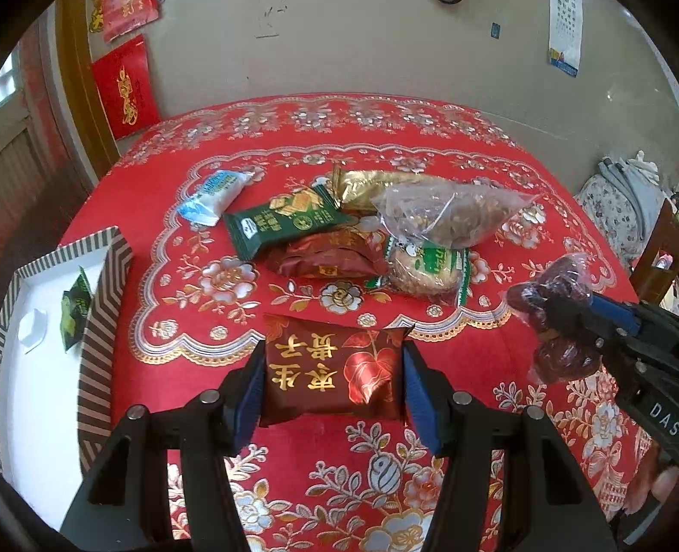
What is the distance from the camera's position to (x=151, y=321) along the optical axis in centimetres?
16.1

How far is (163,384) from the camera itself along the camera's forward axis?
0.445 feet

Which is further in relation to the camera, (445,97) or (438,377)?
(445,97)

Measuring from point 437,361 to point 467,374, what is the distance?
2.4cm

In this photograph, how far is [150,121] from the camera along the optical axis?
0.43m

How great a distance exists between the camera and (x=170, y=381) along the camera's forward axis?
0.14 metres

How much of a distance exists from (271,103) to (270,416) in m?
0.56

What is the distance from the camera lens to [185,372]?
143 mm

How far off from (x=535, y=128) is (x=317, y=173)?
837mm

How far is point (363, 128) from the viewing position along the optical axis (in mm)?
368

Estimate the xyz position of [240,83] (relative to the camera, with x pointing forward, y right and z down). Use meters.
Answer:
(0.447, -0.221, -0.434)

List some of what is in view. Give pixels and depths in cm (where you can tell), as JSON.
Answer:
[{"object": "gold foil wrapper", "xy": [372, 185], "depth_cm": 21.4}, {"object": "green-and-white wrapped cake", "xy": [428, 271], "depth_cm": 17.6}, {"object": "striped box", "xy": [101, 297]}, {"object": "red flowered tabletop", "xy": [511, 156], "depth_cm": 37.5}, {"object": "blue-and-white sachet", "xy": [213, 195], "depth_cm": 21.6}, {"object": "dark red foil packet", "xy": [331, 370], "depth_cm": 9.7}]

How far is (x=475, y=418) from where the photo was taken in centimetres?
6.4

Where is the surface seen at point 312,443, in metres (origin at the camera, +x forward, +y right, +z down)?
(0.126, -0.015, 0.094)

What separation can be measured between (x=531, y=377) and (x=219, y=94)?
0.71 m

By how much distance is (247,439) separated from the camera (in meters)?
0.07

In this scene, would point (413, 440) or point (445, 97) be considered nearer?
point (413, 440)

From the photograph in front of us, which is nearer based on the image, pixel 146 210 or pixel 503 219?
pixel 503 219
